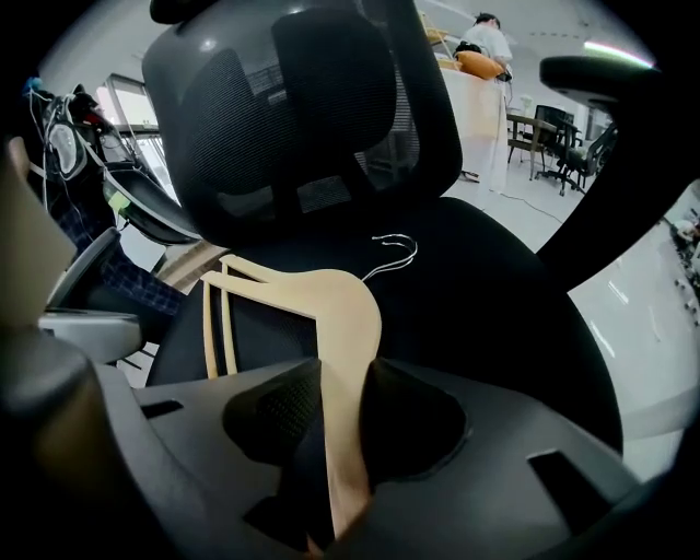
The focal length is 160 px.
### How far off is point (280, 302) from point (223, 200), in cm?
about 27.0 cm

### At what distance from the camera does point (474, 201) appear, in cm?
about 90.4 cm

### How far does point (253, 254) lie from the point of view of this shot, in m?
about 0.274 m

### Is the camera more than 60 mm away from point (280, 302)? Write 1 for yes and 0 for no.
1

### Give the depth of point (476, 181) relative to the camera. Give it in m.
about 0.819 m

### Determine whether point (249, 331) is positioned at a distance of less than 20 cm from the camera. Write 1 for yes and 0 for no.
1

